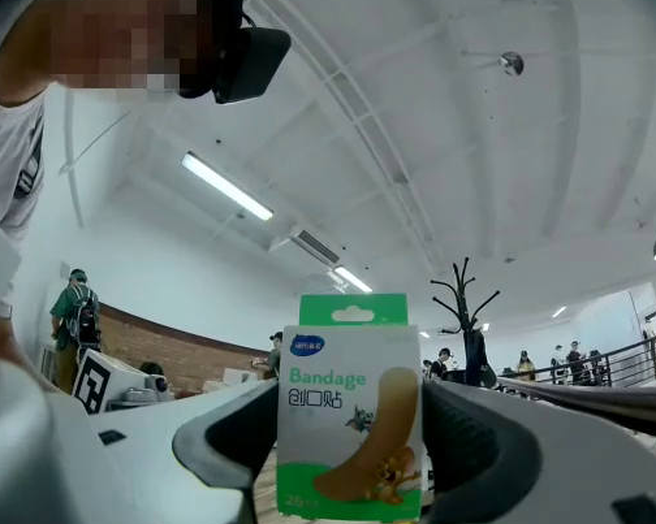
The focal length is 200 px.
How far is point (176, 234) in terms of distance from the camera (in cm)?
303.8

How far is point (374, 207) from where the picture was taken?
3240 millimetres

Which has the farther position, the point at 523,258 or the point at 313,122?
the point at 523,258

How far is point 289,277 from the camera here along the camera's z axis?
469.4 centimetres

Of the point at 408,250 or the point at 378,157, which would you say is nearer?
the point at 378,157

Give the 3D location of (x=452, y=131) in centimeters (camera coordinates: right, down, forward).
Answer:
(153.9, -171.7, 205.8)

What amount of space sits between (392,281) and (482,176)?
133.14 inches

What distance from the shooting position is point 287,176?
2.88 m

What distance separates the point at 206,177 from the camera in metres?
2.19

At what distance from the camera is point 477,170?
2.39 m

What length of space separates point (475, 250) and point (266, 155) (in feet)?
14.64

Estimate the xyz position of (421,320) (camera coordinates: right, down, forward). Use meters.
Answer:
(2.400, 1.481, 4.604)

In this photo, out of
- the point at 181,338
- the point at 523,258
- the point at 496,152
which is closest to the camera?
the point at 496,152

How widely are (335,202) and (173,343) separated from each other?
11.237 ft

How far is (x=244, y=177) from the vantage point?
2908 mm

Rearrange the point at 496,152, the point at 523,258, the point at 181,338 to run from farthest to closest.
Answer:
the point at 523,258 → the point at 181,338 → the point at 496,152

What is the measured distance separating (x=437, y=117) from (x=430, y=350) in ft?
16.90

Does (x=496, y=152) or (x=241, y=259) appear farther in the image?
(x=241, y=259)

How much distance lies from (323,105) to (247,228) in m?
2.52

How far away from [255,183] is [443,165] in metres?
2.81

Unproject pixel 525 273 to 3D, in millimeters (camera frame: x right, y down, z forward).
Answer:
(4981, 143, 3668)

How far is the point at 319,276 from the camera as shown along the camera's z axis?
3.96 m

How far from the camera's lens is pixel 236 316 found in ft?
11.26
